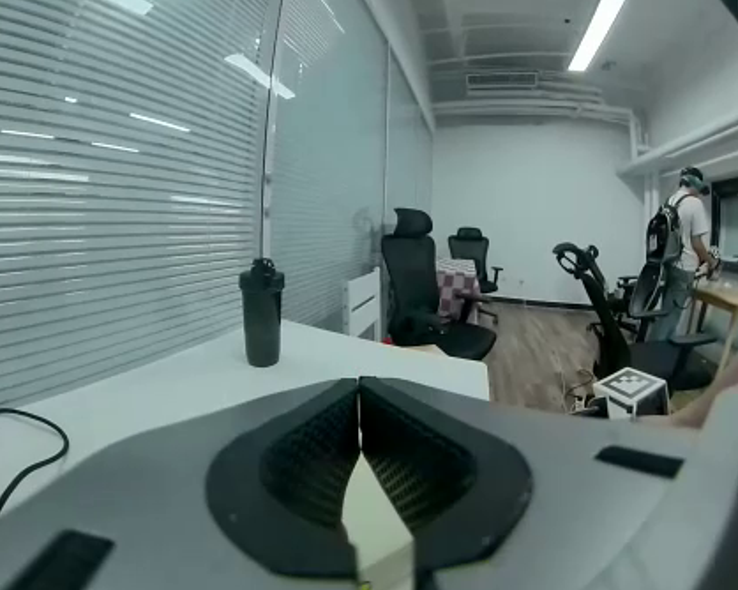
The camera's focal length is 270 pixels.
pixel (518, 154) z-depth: 117.8 inches
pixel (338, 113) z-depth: 37.6 inches
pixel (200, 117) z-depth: 17.7 inches
